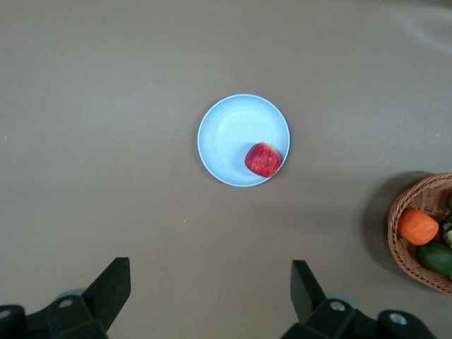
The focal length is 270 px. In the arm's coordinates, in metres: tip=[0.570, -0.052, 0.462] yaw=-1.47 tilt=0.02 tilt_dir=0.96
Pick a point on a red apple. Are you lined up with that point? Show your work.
Red apple: at (263, 159)
Going straight down, the gripper lands at: (227, 184)
Error right in the picture ≈ 0.075 m
Error up in the picture ≈ 0.059 m
Picture right, in the arm's axes = (cos(yaw), sin(yaw)) = (cos(-1.47), sin(-1.47)) = (0.101, -0.995)
Picture up, in the arm's axes = (-sin(yaw), cos(yaw)) = (0.995, 0.101)
Move = error right × picture right + error up × picture up = 0.075 × (0.101, -0.995) + 0.059 × (0.995, 0.101) = (0.066, -0.069) m
Goal = tip + move = (0.570, -0.052) + (0.066, -0.069) = (0.636, -0.121) m
Length of the move = √(0.066² + (-0.069)²) = 0.095 m
Lined up (within 0.02 m)? 0.095 ≥ 0.02, so no
